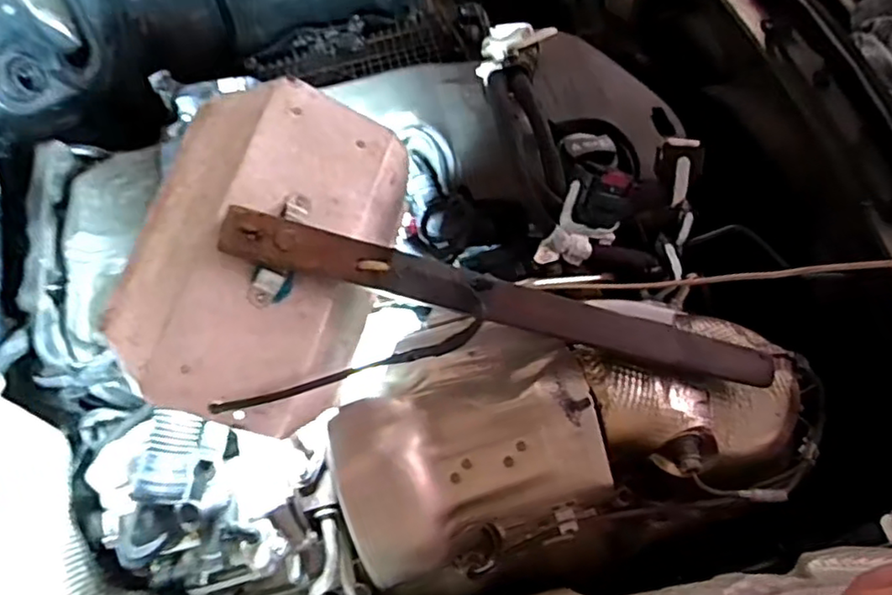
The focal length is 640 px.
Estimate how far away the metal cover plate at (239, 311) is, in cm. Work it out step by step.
Endpoints: (318, 90), (191, 414)
True size ≈ 23.8 cm
Apparent size = √((318 - 191)² + (414 - 90)²) = 348 px
Distance from the camera = focal length × true size / apparent size = 640 × 23.8 / 348 = 43.8 cm
